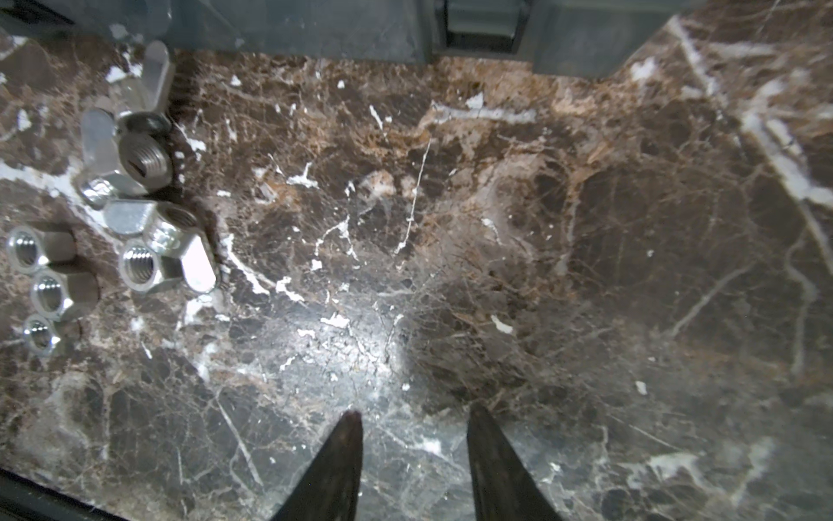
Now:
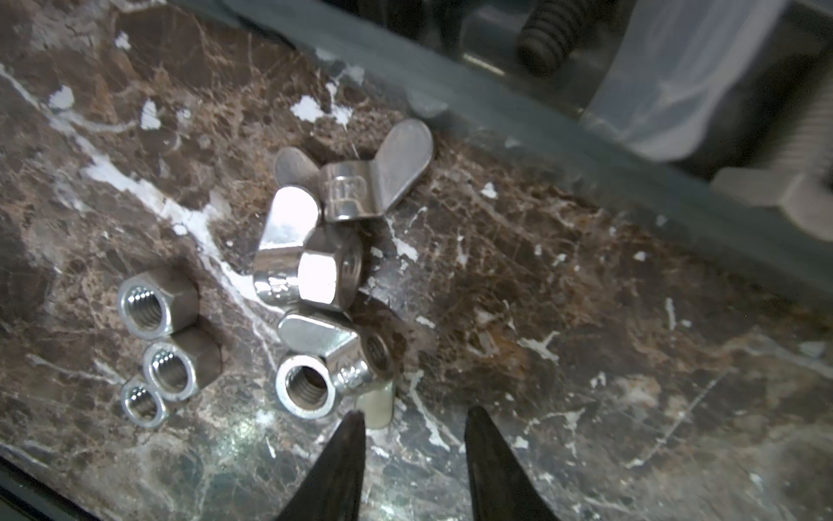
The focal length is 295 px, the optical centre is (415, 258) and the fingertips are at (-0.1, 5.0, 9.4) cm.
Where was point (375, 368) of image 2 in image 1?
[177, 225]
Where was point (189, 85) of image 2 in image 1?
[44, 89]
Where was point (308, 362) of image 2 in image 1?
[135, 243]
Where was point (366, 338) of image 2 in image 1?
[167, 206]
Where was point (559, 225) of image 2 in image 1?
[284, 85]
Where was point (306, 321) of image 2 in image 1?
[119, 203]
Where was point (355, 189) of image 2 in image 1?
[127, 97]
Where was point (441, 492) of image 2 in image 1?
[274, 336]
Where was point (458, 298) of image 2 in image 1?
[239, 165]
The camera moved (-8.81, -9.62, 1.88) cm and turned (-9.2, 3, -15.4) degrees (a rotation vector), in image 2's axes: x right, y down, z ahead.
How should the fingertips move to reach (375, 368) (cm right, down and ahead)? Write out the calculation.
In image 1: (177, 225)
Lens distortion: small
With the camera's turn undone = (177, 225) rotated by (9.2, -3, 15.4) degrees = (163, 102)
Parallax in y = 102 - 368 = -266 px
Pixels from centre = 102 - 258 = -156 px
Depth = (focal length × move down - pixels from centre × move ahead) / parallax = (295 × (-9.62) - (-156) × 1.88) / (-266) = (-2837.9 - (-293.28)) / (-266) = -2544.62 / (-266) = 9.6 cm
Right of the camera ≈ -1.3 cm
Down from the camera ≈ 3.3 cm
From the fingertips = (right, down, depth) - fingertips = (-1.3, 3.3, 9.6) - (-0.1, 5.0, 9.4) = (-1.2, -1.7, 0.2) cm
Between the fingers? maybe
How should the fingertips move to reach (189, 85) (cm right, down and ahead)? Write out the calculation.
In image 1: (44, 89)
Lens distortion: small
With the camera's turn undone = (44, 89) rotated by (9.2, -3, 15.4) degrees = (18, -121)
Parallax in y = -121 - 85 = -206 px
Pixels from centre = -121 - 258 = -379 px
Depth = (focal length × move down - pixels from centre × move ahead) / parallax = (295 × (-9.62) - (-379) × 1.88) / (-206) = (-2837.9 - (-712.52)) / (-206) = -2125.38 / (-206) = 10.3 cm
Right of the camera ≈ -7.9 cm
Down from the camera ≈ -5.7 cm
From the fingertips = (right, down, depth) - fingertips = (-7.9, -5.7, 10.3) - (-0.1, 5.0, 9.4) = (-7.8, -10.7, 0.9) cm
Between the fingers? no
